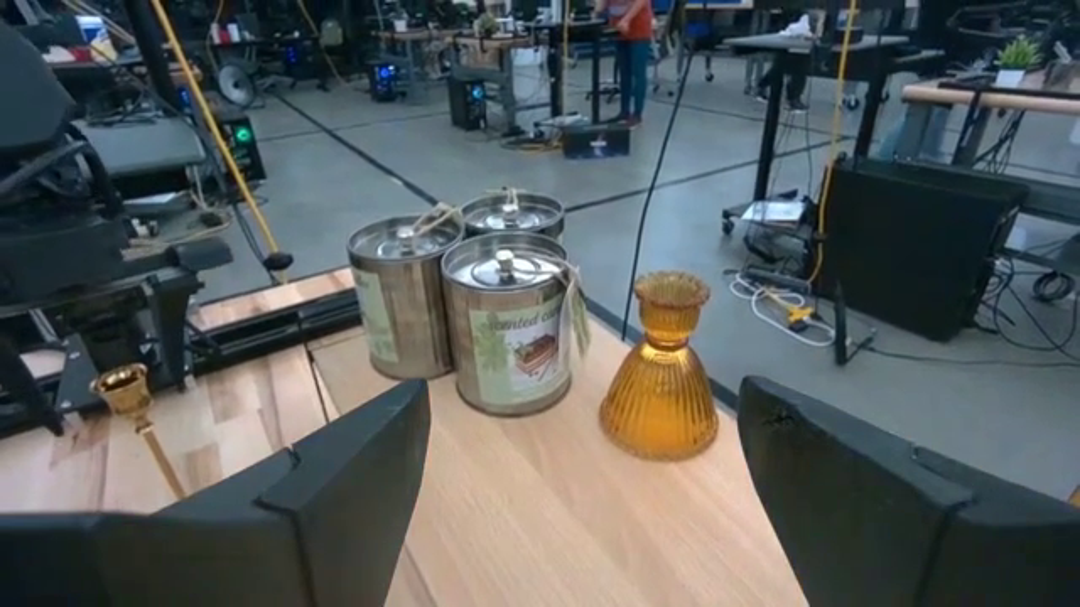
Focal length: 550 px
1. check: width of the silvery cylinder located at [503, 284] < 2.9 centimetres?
nope
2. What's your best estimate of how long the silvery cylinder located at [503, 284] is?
It's 11.4 centimetres long.
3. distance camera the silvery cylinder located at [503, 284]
About 30.1 centimetres from the camera.
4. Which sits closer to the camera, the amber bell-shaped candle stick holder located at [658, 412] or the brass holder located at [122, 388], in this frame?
That's the amber bell-shaped candle stick holder.
